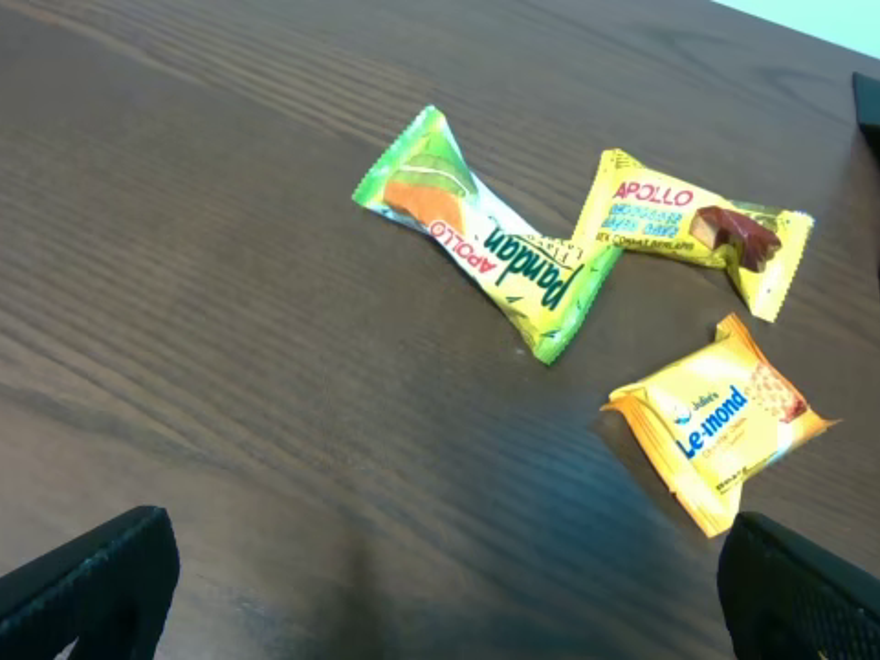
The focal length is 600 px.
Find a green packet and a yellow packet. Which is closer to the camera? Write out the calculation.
Green packet: pixel (539, 274), depth ≈ 24.0 cm
Yellow packet: pixel (719, 415), depth ≈ 21.9 cm
Depths: 21.9 < 24.0
Closer to the camera: yellow packet
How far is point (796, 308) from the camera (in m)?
0.297
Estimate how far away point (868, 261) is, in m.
0.330
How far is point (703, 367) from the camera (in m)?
0.231
